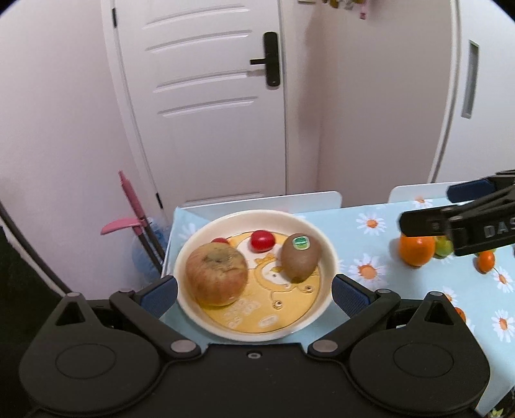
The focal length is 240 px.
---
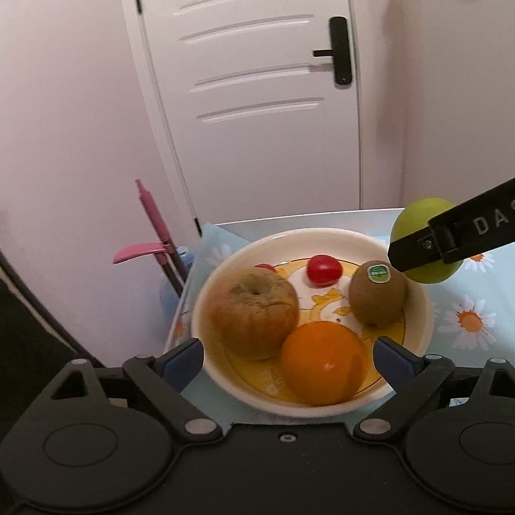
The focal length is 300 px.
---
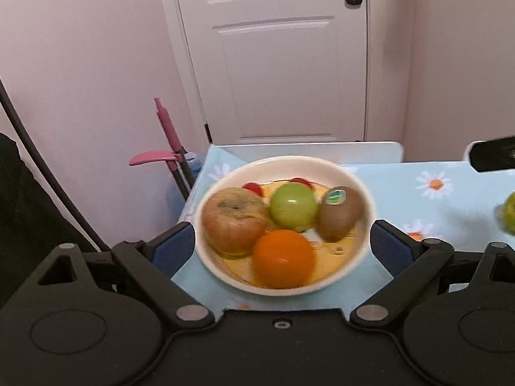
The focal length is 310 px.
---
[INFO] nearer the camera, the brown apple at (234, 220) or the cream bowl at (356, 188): the brown apple
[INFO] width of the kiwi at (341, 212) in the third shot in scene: 6.4 cm
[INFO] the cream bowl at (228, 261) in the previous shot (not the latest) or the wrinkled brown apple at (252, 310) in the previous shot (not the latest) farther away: the cream bowl
